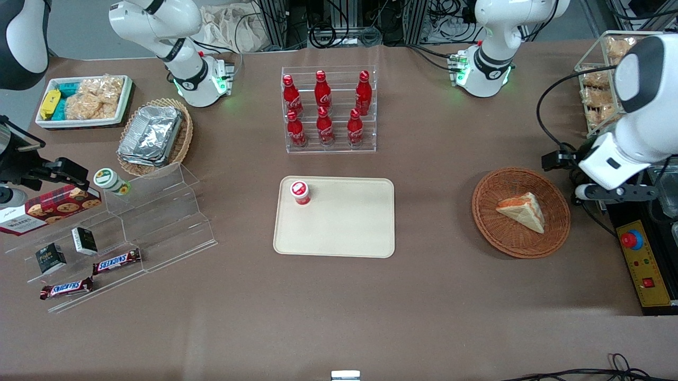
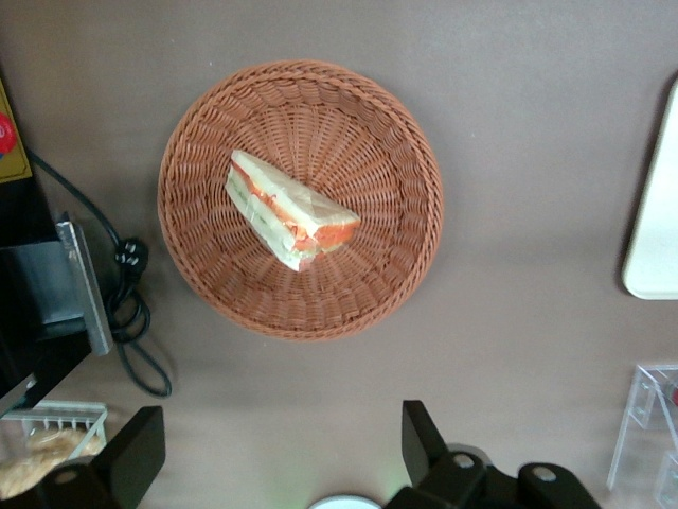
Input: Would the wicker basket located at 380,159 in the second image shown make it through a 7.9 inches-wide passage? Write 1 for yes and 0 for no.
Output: 0
